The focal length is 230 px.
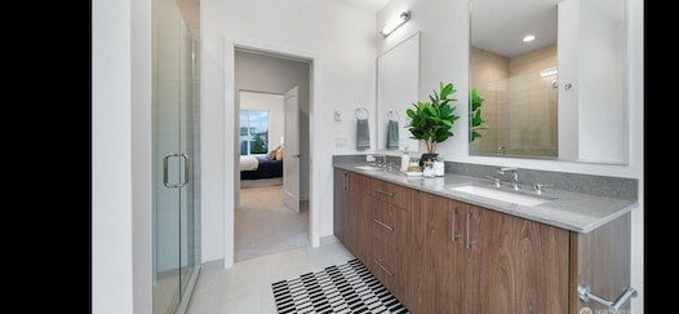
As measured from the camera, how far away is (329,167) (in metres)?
2.52

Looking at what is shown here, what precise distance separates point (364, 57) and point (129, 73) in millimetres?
2347

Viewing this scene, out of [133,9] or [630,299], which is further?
[630,299]

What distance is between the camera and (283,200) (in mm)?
4169

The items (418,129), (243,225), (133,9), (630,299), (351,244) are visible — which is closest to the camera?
(133,9)

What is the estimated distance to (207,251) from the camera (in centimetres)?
210

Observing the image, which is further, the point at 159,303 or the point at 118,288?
the point at 159,303

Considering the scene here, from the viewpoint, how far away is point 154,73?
3.56 ft

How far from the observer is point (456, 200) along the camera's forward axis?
3.49ft

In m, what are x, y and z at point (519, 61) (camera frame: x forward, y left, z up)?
(1.30, -1.09, 0.58)

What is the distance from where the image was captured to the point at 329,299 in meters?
1.63

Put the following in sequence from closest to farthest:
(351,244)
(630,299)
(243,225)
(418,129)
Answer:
(630,299)
(418,129)
(351,244)
(243,225)

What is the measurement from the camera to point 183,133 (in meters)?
1.70

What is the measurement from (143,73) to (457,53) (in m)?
1.85

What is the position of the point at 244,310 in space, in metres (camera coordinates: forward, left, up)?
(1.57, 0.59, -0.97)

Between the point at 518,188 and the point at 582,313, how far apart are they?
68cm

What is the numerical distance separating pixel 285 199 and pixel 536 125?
3526 mm

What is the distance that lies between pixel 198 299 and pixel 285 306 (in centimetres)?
64

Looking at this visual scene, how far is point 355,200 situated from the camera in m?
2.06

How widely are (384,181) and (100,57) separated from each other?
1.44m

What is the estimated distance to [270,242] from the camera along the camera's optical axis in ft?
8.46

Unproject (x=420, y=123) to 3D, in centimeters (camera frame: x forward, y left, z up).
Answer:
(175, -64, 26)

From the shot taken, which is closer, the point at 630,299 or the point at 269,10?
the point at 630,299
